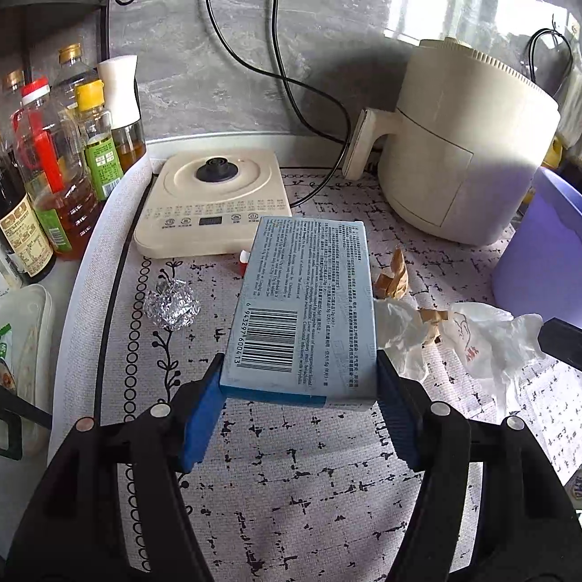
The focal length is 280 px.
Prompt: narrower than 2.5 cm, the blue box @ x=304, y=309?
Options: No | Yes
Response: No

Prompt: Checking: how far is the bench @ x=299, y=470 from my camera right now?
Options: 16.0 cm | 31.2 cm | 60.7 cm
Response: 16.0 cm

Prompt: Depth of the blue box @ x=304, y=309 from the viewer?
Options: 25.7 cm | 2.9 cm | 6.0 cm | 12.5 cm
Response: 12.5 cm

